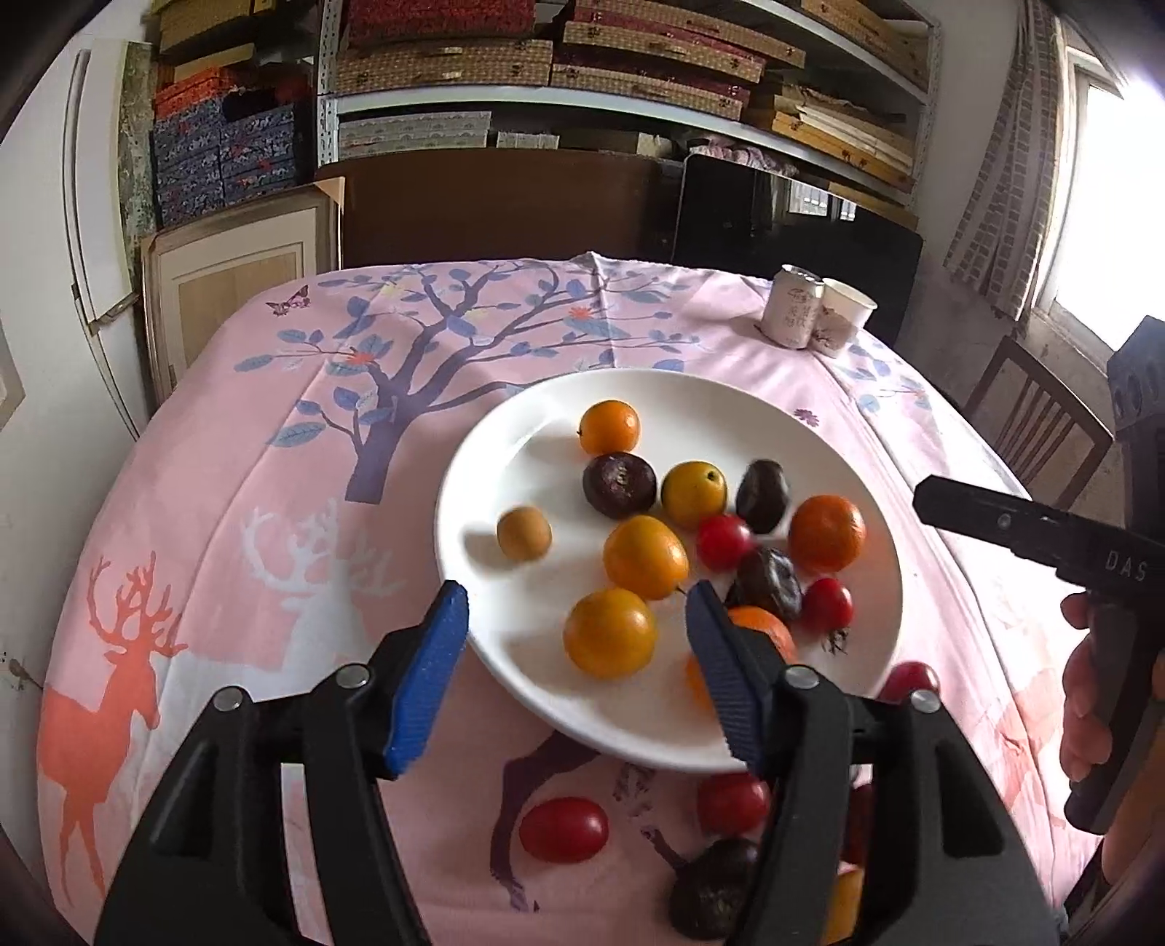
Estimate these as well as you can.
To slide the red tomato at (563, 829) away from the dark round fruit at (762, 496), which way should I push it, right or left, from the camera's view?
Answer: left
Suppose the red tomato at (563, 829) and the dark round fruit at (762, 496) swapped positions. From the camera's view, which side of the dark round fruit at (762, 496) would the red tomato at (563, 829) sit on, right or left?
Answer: right
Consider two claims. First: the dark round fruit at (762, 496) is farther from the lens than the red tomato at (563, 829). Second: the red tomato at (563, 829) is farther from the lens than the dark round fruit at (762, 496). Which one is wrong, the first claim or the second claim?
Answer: the second claim
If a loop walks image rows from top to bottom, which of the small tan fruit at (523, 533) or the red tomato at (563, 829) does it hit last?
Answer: the red tomato
